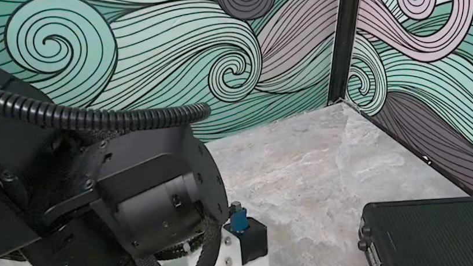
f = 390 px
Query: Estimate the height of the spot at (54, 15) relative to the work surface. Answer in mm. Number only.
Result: 225
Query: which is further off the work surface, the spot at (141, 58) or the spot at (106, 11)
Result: spot at (106, 11)
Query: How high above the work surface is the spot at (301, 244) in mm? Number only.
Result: 0
